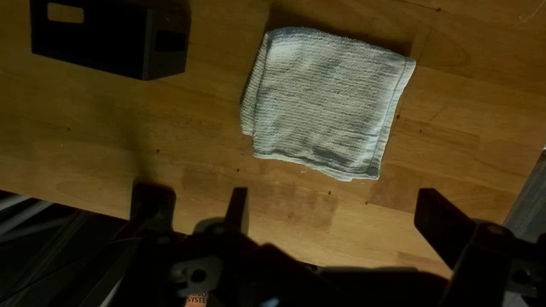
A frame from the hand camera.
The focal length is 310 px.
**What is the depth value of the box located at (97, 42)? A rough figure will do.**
About 39 cm.

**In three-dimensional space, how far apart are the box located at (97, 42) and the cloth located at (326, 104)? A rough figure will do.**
32 cm

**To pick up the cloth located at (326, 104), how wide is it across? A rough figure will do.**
Something like 23 cm.

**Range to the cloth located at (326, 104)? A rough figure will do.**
It's about 47 cm away.

